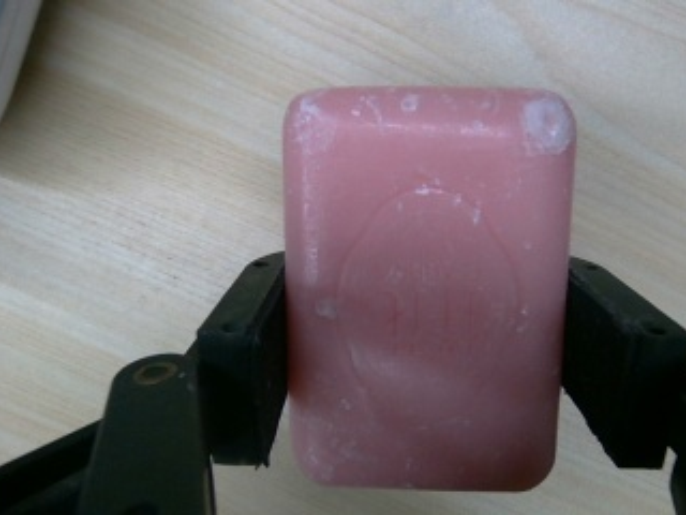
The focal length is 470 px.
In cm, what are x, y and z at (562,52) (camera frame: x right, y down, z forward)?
(6.4, -6.0, 13.0)

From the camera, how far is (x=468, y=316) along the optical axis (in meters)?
0.08

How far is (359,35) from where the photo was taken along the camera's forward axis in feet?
0.45

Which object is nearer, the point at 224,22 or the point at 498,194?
the point at 498,194

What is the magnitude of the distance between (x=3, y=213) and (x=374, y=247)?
5.69 inches

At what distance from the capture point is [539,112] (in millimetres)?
72

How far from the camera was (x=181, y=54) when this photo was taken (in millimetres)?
146

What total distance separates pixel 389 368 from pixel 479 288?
20 millimetres

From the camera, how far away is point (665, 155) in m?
0.13

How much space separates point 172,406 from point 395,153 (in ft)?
0.16

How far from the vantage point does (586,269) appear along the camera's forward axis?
3.37 inches

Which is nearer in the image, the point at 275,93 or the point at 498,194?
the point at 498,194

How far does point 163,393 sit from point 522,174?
62 mm

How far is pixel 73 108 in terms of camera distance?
15.3 cm

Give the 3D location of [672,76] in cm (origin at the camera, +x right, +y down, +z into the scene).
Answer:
(9.5, -5.3, 12.7)

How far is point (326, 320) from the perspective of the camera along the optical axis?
0.265 ft

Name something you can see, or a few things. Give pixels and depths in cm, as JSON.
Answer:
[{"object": "pink soap bar", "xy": [425, 290], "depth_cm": 7.7}]

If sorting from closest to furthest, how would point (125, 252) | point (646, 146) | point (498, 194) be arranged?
1. point (498, 194)
2. point (646, 146)
3. point (125, 252)
